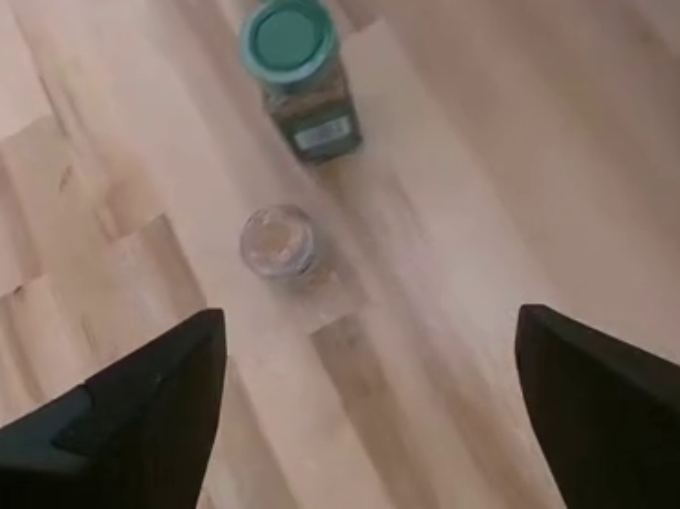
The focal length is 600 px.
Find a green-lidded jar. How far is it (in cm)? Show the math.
Position in the image: (290, 39)
Edge pixels: (264, 90), (339, 65)
Size in the image = sqrt((339 - 264)**2 + (90 - 65)**2) = 79 px
True size ~ 3.5 cm
Distance from the camera = focal length * true size / size in the image = 600 * 3.5 / 79 = 26.6 cm
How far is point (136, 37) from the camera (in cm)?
40.9
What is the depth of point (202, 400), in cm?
8.9
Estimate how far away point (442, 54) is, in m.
0.369
